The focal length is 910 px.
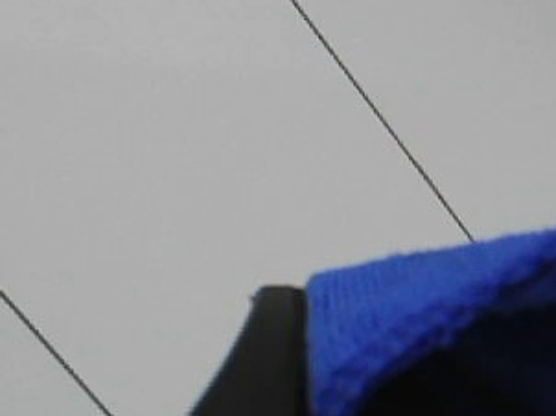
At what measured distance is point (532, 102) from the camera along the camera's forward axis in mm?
985

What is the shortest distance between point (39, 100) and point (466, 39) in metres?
0.44

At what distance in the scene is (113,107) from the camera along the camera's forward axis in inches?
34.21

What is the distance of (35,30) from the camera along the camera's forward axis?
84.1 cm

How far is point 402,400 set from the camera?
0.09 metres

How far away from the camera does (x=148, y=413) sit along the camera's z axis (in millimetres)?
923

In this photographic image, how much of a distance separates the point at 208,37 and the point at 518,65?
0.34 m

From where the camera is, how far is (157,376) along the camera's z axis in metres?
0.92

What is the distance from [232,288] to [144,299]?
8.8 cm

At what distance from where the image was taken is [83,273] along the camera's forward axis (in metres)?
0.89

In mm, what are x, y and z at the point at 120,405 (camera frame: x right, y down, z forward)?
(-152, 190, 914)

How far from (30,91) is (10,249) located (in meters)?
0.15

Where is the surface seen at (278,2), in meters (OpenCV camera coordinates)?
(0.001, -0.206, 0.896)

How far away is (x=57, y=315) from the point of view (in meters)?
0.89

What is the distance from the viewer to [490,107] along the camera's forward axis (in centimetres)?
97.4

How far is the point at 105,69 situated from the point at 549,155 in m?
0.49

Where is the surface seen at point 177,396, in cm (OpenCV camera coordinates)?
(-9.9, 18.4, 92.8)

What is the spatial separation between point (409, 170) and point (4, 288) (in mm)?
419
